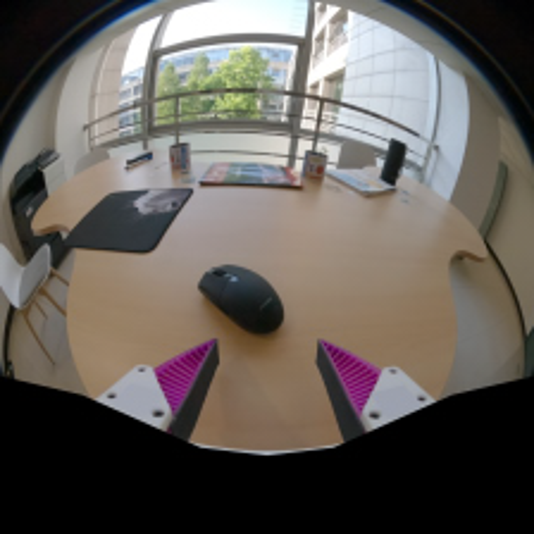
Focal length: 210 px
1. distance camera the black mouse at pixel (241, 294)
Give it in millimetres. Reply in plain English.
The black mouse at pixel (241, 294) has a depth from the camera of 216 mm.
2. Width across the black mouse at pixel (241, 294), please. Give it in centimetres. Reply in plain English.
To fit around the black mouse at pixel (241, 294), the fingers should spread 5.2 cm.
